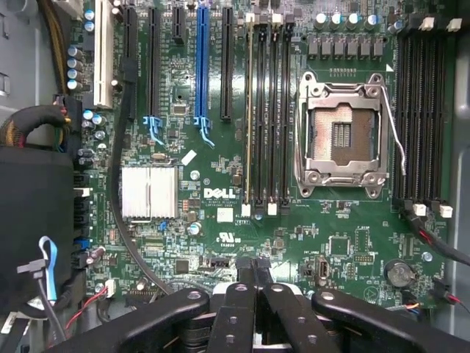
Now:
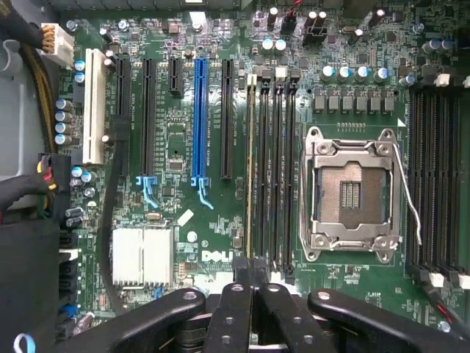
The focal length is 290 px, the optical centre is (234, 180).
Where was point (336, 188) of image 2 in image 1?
[328, 128]
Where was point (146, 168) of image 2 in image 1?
[152, 111]
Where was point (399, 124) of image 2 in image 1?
[387, 69]
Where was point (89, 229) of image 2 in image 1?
[100, 170]
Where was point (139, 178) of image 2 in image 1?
[146, 118]
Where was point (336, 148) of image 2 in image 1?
[328, 91]
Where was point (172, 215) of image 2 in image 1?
[177, 155]
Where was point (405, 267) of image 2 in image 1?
[391, 202]
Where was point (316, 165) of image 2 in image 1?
[309, 107]
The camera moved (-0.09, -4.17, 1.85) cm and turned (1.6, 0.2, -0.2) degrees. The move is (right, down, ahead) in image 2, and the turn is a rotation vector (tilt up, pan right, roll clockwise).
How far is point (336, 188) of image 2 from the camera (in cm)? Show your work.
Match in image 1: (328, 128)
Lens distortion: small
With the camera's turn undone = (328, 128) rotated by (-1.6, -0.2, 0.2) degrees = (327, 137)
Parallax in y = 137 − 188 = -51 px
Pixels from centre = 137 − 180 = -43 px
Depth = (focal length × move down − pixels from centre × move ahead) / parallax = (290 × (-4.17) − (-43) × 1.85) / (-51) = (-1209.3 − (-79.55)) / (-51) = -1129.75 / (-51) = 22.2 cm
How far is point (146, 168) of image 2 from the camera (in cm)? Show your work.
Match in image 1: (152, 111)
Lens distortion: small
With the camera's turn undone = (152, 111) rotated by (-1.6, -0.2, 0.2) degrees = (152, 119)
Parallax in y = 119 − 168 = -49 px
Pixels from centre = 119 − 180 = -61 px
Depth = (focal length × move down − pixels from centre × move ahead) / parallax = (290 × (-4.17) − (-61) × 1.85) / (-49) = (-1209.3 − (-112.85)) / (-49) = -1096.45 / (-49) = 22.4 cm
